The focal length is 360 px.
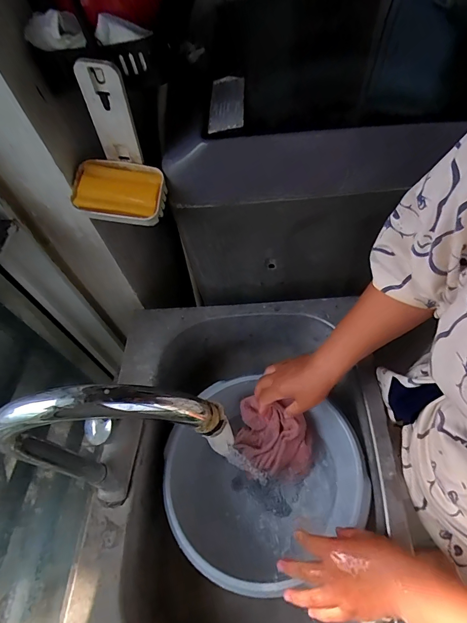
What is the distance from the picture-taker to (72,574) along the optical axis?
456 mm

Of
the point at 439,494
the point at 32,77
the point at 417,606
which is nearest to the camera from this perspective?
the point at 417,606

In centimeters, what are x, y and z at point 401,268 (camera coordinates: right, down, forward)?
(18.8, -4.9, 39.8)

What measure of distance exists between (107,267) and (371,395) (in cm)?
48.5

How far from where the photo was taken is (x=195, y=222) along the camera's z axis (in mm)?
555

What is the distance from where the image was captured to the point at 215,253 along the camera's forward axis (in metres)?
0.603

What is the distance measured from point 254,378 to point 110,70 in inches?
18.29

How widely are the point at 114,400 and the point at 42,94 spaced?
1.287ft

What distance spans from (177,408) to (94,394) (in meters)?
0.061

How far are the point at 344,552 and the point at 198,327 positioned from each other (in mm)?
398

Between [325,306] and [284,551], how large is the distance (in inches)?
15.25

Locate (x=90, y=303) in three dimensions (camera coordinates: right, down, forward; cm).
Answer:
(-28.9, -1.6, 72.0)

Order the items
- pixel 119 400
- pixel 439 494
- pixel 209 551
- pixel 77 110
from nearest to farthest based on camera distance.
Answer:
pixel 119 400, pixel 439 494, pixel 77 110, pixel 209 551

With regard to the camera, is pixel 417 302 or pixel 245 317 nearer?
pixel 417 302

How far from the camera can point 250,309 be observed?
0.638 metres

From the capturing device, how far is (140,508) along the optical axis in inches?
19.93

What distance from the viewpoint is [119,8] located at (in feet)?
1.480

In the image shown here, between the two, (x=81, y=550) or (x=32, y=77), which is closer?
(x=32, y=77)

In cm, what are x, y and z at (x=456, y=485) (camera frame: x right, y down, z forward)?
(21.4, 16.8, 34.1)

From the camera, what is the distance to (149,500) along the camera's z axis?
1.745 ft

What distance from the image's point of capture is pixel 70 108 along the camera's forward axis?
1.462ft

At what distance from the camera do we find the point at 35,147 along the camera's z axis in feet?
1.438

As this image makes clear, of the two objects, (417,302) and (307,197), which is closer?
(417,302)
